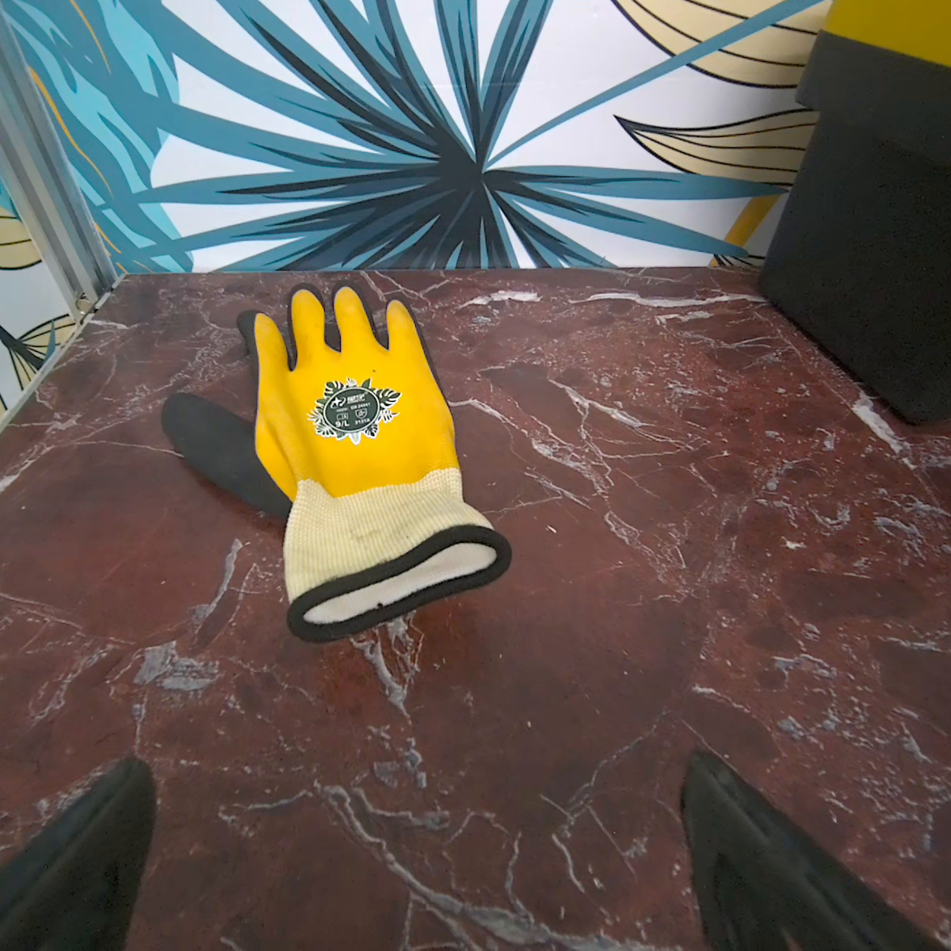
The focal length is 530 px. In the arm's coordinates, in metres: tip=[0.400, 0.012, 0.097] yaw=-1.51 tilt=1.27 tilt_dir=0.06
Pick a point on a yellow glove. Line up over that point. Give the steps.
Yellow glove: at (387, 543)
Going straight down, the gripper lands at: (415, 884)
Gap right in the image ≈ -0.010 m
Gap up in the image ≈ 0.091 m
Image right, in the arm's axes = (cos(yaw), sin(yaw)) = (cos(-1.51), sin(-1.51)) = (0.061, -0.998)
Image up, in the arm's axes = (-sin(yaw), cos(yaw)) = (0.998, 0.061)
Move = gap right × image right + gap up × image up = -0.010 × (0.061, -0.998) + 0.091 × (0.998, 0.061) = (0.090, 0.016) m
Goal = tip + move = (0.400, 0.012) + (0.090, 0.016) = (0.490, 0.028) m
Length of the move = √(0.090² + 0.016²) = 0.091 m
Lined up before moving (within 0.02 m)? 0.091 ≥ 0.02, so no
